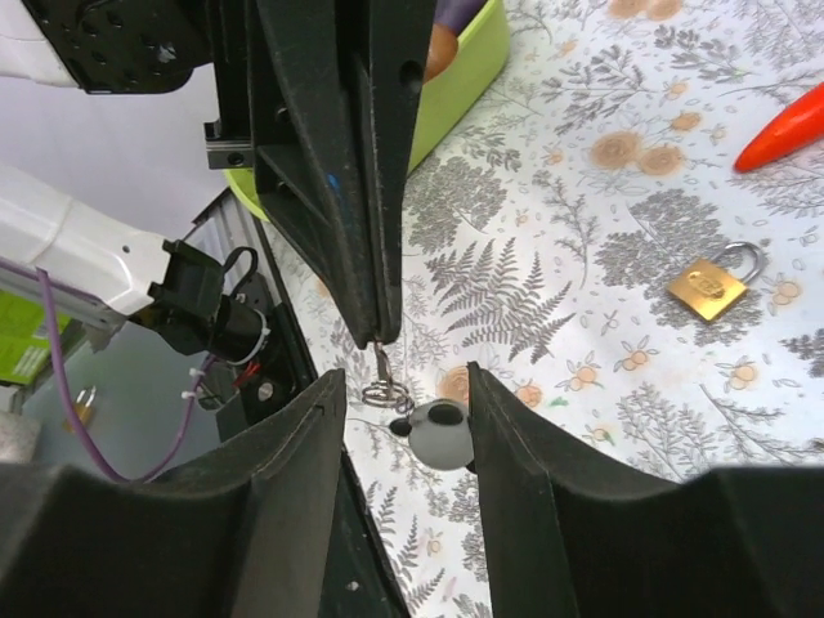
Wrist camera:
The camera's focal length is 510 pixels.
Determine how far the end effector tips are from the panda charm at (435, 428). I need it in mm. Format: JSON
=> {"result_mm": 31}
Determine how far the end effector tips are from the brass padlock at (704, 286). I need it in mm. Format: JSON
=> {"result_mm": 261}
